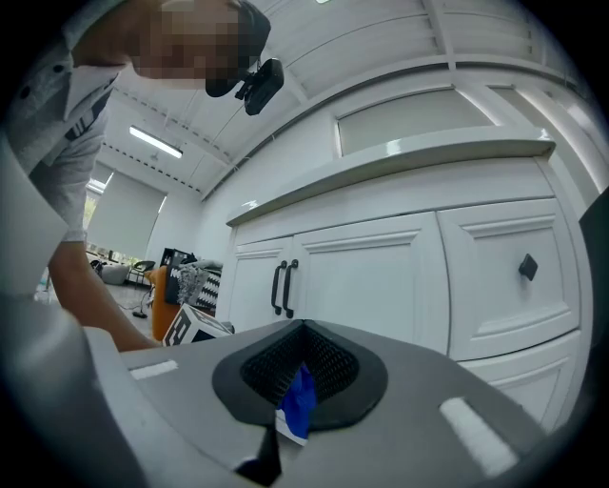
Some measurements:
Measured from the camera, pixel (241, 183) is two hundred eleven centimetres away.
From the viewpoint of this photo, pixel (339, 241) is twenty-seven centimetres away.
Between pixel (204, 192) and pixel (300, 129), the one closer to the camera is pixel (300, 129).
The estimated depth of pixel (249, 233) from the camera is forty-six centimetres.
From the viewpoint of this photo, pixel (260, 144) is two hundred seven centimetres away.
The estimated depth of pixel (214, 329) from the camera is thirteen centimetres.
